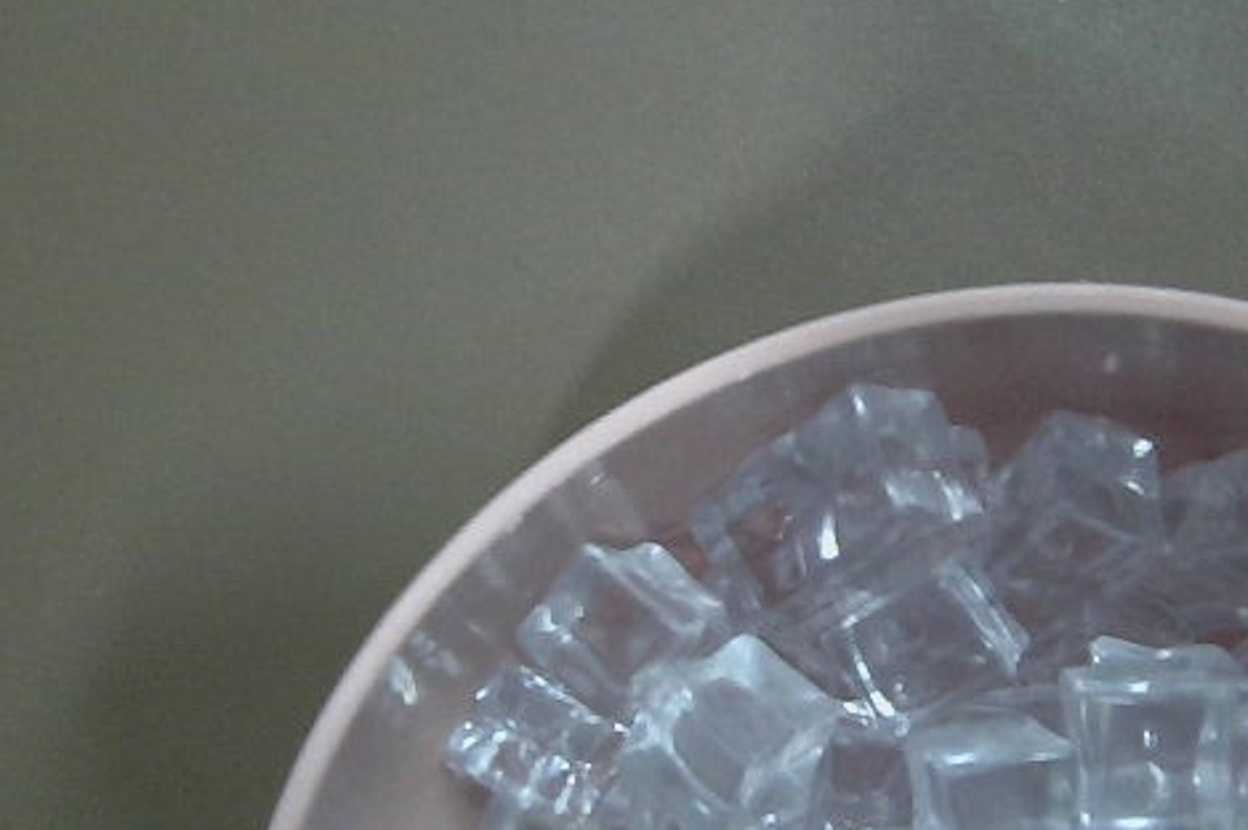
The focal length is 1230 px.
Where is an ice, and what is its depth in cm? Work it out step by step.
Pixel: (629, 610)
Edge pixels: (564, 685), (679, 563)
Size in the image = sqrt((679 - 564)^2 + (685 - 563)^2) = 168 px
True size ≈ 2.6 cm
Distance from the camera = focal length * true size / size in the image = 1230 * 2.6 / 168 = 19.0 cm
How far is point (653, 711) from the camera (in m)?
0.187
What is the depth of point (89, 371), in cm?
23.8
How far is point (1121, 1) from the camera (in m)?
0.234
